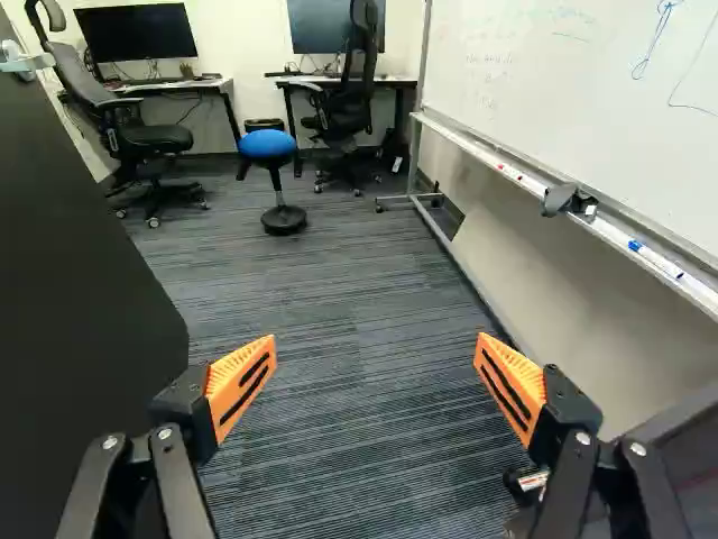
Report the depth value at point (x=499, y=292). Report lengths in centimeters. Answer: 132.6
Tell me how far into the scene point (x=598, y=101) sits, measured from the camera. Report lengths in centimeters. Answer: 64.5
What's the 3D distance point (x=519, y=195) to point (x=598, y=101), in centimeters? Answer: 55.5
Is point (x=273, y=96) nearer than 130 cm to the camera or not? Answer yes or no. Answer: No.
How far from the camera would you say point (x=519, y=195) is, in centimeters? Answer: 118.6
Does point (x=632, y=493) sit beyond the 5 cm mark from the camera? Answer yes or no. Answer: Yes.
